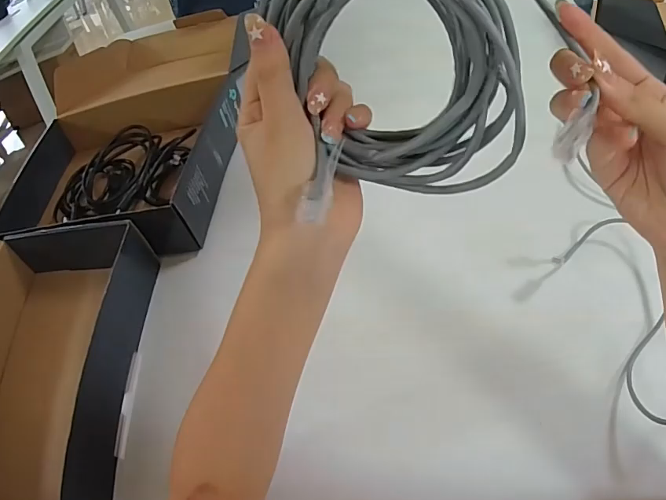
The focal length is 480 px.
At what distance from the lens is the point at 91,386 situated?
0.399m

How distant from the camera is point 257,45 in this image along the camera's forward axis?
0.678 ft

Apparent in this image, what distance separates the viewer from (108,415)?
413mm

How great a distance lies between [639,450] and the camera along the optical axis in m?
0.315

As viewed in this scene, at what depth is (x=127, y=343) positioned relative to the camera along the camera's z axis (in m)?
0.457

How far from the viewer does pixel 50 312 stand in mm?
524

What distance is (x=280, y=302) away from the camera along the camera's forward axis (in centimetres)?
25.0

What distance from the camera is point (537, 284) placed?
0.426 metres
